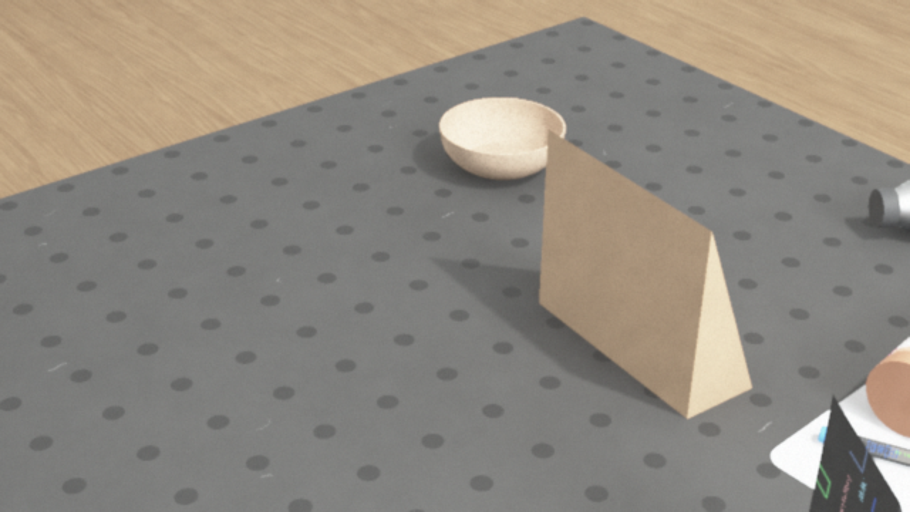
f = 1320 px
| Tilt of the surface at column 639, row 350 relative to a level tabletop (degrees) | 90 degrees |
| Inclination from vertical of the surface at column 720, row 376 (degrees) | 0 degrees |
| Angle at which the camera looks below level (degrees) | 33 degrees |
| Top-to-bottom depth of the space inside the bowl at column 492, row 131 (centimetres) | 3.4 centimetres |
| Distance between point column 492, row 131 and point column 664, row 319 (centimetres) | 36.9 centimetres |
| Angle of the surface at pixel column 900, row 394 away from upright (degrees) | 0 degrees |
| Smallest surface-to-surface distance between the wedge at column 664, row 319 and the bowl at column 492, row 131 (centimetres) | 13.6 centimetres |
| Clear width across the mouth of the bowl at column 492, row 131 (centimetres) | 10.3 centimetres |
